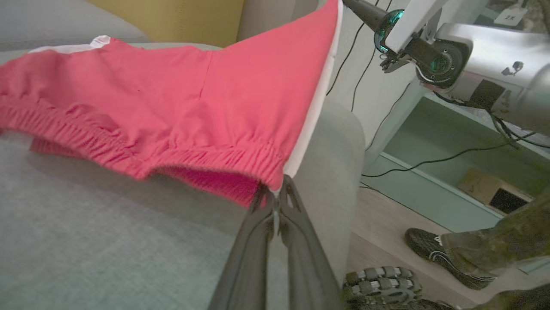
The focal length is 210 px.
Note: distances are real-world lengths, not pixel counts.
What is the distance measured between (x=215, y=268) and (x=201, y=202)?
0.050 metres

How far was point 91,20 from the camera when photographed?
0.477 meters

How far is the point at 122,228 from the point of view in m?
0.124

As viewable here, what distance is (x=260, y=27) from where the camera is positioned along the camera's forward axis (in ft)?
2.595

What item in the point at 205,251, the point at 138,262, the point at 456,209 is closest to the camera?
the point at 138,262

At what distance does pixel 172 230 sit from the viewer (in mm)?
137

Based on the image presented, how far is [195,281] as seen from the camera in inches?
4.88

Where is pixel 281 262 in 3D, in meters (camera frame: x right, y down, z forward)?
(0.005, 0.072, 0.154)

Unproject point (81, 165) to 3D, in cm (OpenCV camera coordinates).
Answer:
(-13.5, 0.1, 14.2)

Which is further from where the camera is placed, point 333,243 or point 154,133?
point 333,243

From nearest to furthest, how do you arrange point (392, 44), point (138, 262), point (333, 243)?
1. point (138, 262)
2. point (333, 243)
3. point (392, 44)

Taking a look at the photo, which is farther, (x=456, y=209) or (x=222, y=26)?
(x=456, y=209)

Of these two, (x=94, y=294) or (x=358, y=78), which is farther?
(x=358, y=78)

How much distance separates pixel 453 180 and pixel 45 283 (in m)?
1.383

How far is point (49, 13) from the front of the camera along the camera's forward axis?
0.417m

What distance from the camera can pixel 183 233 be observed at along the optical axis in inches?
5.48

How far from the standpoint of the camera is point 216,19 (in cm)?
67.7

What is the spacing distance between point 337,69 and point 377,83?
0.200 meters

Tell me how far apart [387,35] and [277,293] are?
284 millimetres

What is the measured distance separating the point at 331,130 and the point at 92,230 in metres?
0.330

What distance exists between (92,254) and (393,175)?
1.086 metres

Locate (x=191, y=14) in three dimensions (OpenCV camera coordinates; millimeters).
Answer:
(-242, -436, 598)

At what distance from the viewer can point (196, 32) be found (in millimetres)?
640
